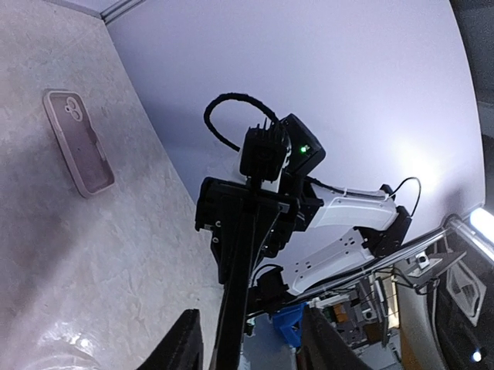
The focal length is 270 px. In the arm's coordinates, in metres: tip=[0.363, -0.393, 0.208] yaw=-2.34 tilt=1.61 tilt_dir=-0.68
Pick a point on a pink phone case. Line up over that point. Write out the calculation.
Pink phone case: at (78, 142)
Going straight down, the gripper lands at: (15, 359)
Gap right in the picture ~ -0.124 m (measured parallel to the ground, though from here the point appears right of the landing spot)
Gap up in the picture ~ 0.243 m
Picture right, in the arm's axes = (cos(yaw), sin(yaw)) = (cos(-2.34), sin(-2.34)) = (-0.696, -0.718)
Picture up, in the arm's axes = (-sin(yaw), cos(yaw)) = (0.718, -0.696)
Move = gap right * picture right + gap up * picture up = -0.124 * (-0.696, -0.718) + 0.243 * (0.718, -0.696) = (0.261, -0.080) m
New position = tip + move = (0.363, -0.393) + (0.261, -0.080) = (0.624, -0.473) m
Distance to move = sqrt(0.261**2 + (-0.080)**2) = 0.273 m
Lined up before moving (within 0.02 m)? 0.273 >= 0.02, so no
